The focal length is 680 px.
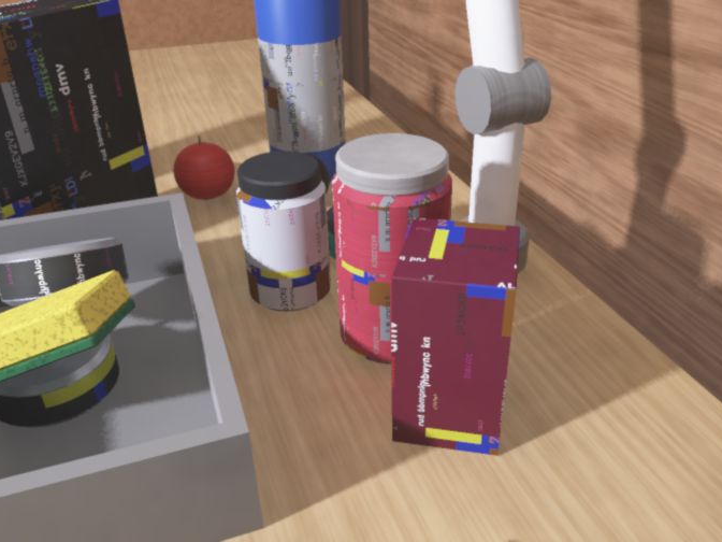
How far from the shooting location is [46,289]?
46.6 cm

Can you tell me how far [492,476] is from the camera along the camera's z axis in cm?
41.4

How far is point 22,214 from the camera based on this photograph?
576mm

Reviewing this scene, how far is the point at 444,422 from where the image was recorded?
0.422 metres

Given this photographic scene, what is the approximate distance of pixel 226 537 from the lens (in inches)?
15.06

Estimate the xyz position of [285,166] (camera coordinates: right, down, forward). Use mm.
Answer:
(-58, -81, 530)

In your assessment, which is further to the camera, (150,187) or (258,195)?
(150,187)

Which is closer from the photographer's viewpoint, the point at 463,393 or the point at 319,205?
the point at 463,393

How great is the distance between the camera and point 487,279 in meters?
0.370

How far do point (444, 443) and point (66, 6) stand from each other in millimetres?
460

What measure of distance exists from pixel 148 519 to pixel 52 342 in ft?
0.373

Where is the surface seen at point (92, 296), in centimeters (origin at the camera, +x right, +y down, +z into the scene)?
(-15.6, 1.5, 40.5)

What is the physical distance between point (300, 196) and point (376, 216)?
99mm

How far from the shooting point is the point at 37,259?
1.518 feet

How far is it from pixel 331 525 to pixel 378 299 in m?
0.152

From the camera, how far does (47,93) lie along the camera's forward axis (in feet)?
1.862
